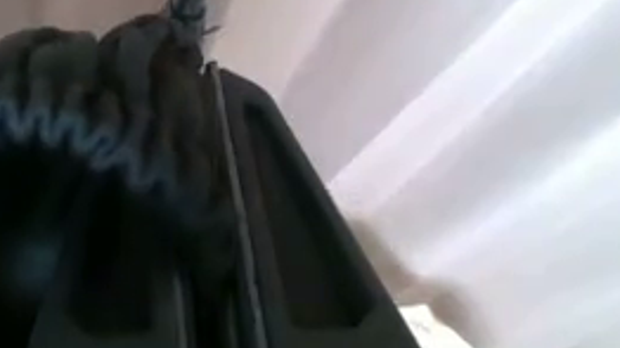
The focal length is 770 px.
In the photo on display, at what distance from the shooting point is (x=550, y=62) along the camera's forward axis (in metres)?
0.82

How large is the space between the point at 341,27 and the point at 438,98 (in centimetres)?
13.2

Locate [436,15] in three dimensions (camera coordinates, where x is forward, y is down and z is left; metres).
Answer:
(0.794, -0.156, -0.120)

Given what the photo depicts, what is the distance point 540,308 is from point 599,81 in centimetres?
50.5

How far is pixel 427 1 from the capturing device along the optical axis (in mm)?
795

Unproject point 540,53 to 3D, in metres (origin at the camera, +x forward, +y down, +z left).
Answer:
(0.809, -0.118, -0.216)

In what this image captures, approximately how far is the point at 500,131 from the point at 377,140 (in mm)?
133

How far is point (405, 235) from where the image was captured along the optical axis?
117.4 centimetres

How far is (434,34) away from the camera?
31.86 inches

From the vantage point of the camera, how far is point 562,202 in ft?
3.22

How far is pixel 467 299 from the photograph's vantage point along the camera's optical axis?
4.147 ft

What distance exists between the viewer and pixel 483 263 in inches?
45.36

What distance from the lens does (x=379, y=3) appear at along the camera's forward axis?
0.84 meters

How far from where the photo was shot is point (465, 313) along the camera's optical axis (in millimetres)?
1309

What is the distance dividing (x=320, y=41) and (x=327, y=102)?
86mm

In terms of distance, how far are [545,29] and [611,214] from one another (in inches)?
11.69

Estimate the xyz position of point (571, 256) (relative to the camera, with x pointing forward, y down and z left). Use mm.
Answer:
(1083, 102, -320)
